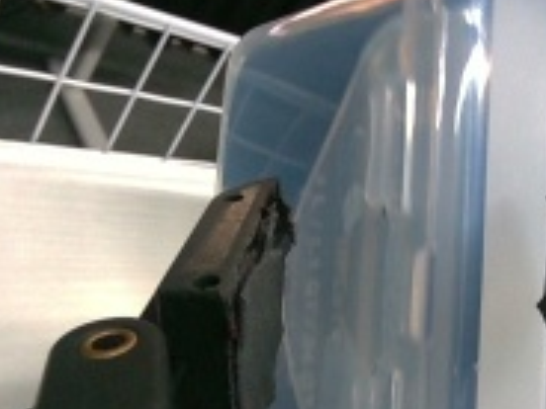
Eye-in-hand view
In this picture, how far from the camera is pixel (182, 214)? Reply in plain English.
The range from the camera to pixel (182, 214) is 9.2 inches.
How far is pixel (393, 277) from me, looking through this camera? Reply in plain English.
The image puts pixel (393, 277) at a depth of 3.9 inches.
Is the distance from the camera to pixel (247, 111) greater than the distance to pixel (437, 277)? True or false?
True.
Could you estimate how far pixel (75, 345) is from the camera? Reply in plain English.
From where the picture was taken, pixel (75, 345) is about 2.8 inches away.
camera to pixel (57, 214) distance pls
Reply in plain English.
From the viewpoint of this photo, pixel (57, 214) is 8.1 inches away.
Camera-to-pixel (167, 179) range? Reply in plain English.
In camera coordinates, pixel (167, 179) has a depth of 9.2 inches.
